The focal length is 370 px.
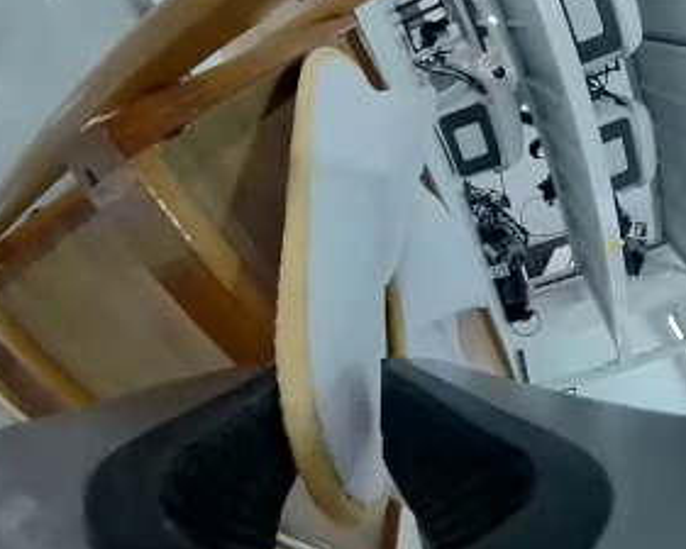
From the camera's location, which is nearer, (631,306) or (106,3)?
(106,3)

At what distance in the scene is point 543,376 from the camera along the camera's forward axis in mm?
5084

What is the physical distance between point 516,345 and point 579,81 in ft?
3.862

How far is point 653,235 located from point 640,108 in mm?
925

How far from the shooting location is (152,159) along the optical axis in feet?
0.272

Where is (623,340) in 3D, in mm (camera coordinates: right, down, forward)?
(938, 266, 1106)

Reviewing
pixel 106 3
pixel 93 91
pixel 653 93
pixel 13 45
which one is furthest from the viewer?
pixel 653 93

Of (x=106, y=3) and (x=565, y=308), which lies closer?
(x=106, y=3)

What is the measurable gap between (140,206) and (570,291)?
1894 mm

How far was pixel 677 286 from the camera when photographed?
1377mm

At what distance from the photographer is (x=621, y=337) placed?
1.101 metres

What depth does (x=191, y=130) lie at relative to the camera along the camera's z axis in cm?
10.9

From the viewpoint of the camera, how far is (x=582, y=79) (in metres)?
0.661

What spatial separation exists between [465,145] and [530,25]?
1.327 feet

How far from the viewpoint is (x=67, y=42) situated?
679mm

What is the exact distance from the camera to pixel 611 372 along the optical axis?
3.914 ft

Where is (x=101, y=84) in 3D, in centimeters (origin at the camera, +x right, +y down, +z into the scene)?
(-6.7, -4.9, 8.1)

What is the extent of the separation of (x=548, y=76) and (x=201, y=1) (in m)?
1.170

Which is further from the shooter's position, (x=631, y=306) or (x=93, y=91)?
(x=631, y=306)

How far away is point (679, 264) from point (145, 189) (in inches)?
78.12

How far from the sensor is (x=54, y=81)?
66.3cm

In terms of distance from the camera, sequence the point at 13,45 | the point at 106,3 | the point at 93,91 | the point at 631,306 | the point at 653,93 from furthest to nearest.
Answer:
the point at 631,306 > the point at 653,93 > the point at 106,3 > the point at 13,45 > the point at 93,91

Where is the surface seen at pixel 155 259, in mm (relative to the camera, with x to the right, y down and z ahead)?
(-52, -2, 97)
